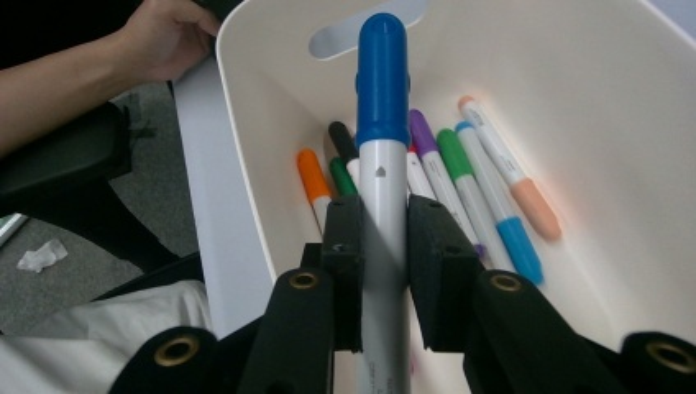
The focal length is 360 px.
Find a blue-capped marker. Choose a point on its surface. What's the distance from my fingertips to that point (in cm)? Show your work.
Where the fingertips would meet: at (376, 217), depth ≈ 11.2 cm
Blue-capped marker: at (381, 123), depth ≈ 10.6 cm
Forward = object depth - fingertip depth = 10.6 - 11.2 = -0.6 cm
Right of the fingertips ≈ 0.1 cm
Down from the fingertips ≈ -2.8 cm
Straight-line distance = √(forward² + right² + down²) = √((-0.6)² + 0.1² + (-2.8)²) = 2.9 cm
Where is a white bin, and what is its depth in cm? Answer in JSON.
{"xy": [624, 123], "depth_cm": 18.9}
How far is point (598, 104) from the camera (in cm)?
20.0
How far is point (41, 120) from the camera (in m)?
0.319
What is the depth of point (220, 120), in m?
0.352
